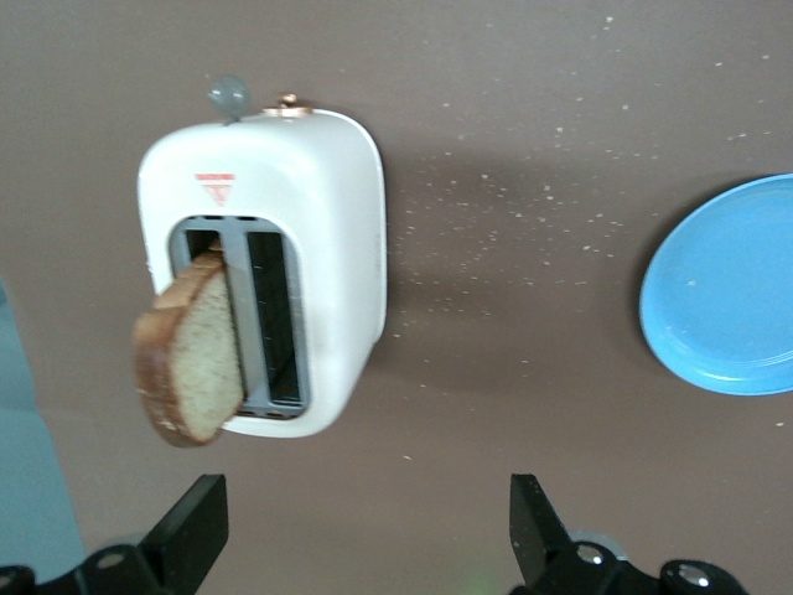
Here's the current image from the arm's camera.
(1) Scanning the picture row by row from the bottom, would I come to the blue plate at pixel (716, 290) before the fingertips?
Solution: No.
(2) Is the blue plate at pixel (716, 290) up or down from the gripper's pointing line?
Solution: In the end effector's frame, pointing straight at the blue plate at pixel (716, 290) requires the gripper to move up.
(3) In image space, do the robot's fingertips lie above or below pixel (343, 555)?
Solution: In the picture, the robot's fingertips are above pixel (343, 555).
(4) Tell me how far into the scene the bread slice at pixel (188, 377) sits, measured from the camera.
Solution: Somewhere near 281 mm.
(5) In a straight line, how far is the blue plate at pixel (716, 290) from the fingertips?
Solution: The gap is 388 mm.
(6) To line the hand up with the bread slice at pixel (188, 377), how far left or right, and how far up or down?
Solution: 114 mm left and 8 mm up in the gripper frame.
